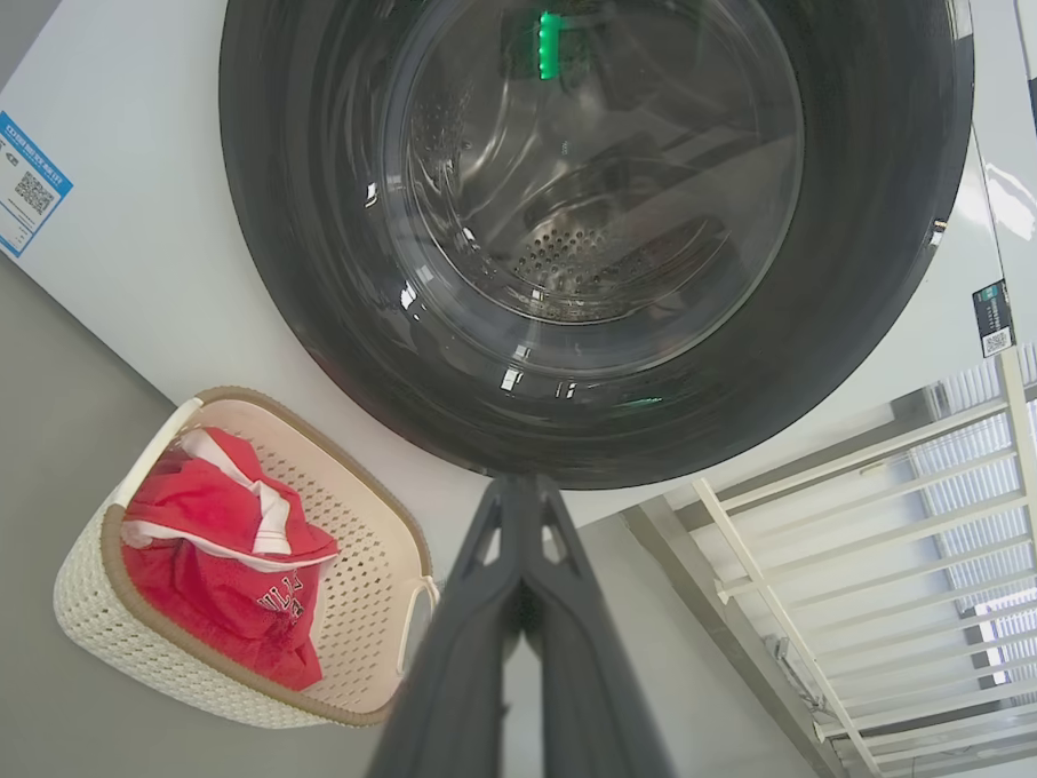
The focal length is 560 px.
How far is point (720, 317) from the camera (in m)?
0.448
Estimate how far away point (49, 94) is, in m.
0.404
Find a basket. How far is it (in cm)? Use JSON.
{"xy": [379, 573], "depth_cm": 63.6}
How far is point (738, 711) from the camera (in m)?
1.878
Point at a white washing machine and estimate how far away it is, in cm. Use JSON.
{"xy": [582, 238], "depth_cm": 46.9}
